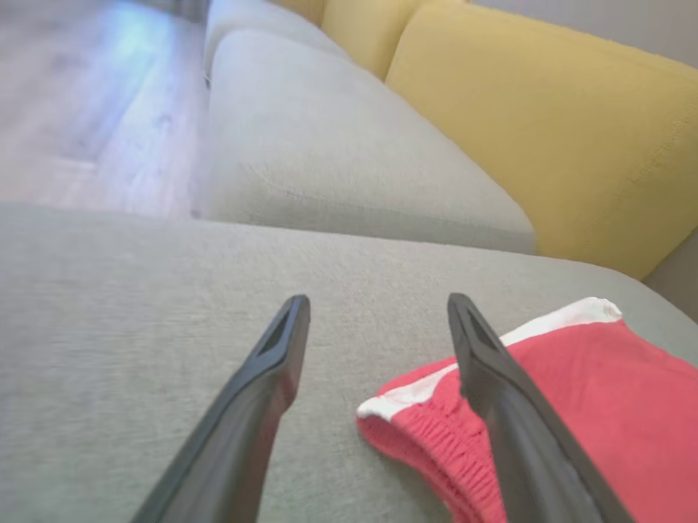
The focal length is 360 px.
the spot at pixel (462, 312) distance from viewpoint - 0.091 metres
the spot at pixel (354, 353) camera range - 0.208 metres
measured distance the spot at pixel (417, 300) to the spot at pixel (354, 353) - 0.084 metres
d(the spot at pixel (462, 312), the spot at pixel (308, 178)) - 0.414 metres
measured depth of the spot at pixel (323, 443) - 0.159 metres
